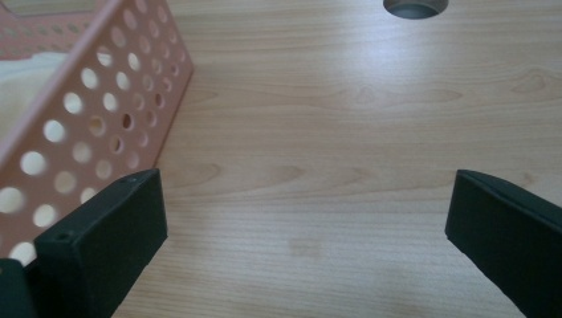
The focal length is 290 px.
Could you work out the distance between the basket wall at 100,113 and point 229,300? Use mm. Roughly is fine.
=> Around 108 millimetres, point to point.
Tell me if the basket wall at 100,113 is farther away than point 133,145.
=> No.
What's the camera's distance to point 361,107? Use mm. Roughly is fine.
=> I'd say 186 millimetres.
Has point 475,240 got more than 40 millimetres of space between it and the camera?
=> Yes.
